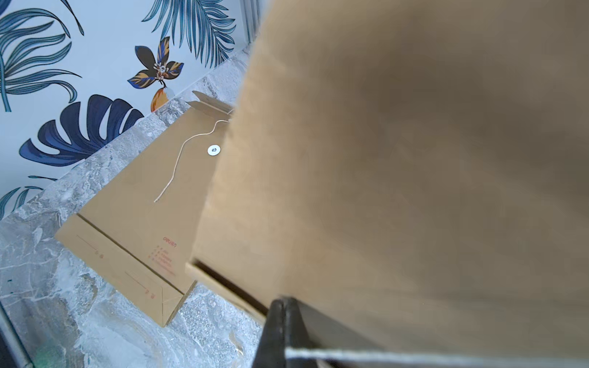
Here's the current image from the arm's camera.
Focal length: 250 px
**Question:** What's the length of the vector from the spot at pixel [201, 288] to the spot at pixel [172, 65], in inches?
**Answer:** 19.3 inches

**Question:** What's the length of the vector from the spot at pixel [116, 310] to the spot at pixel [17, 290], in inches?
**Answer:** 6.0 inches

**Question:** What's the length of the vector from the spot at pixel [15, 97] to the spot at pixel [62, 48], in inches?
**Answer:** 4.1 inches

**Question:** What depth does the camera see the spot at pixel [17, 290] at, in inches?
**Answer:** 13.2 inches

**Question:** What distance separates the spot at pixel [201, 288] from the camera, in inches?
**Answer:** 13.5 inches

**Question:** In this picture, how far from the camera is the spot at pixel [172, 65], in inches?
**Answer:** 22.4 inches

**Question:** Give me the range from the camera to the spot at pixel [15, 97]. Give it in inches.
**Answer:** 14.7 inches

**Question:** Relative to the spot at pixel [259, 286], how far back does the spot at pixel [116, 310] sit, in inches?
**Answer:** 8.9 inches

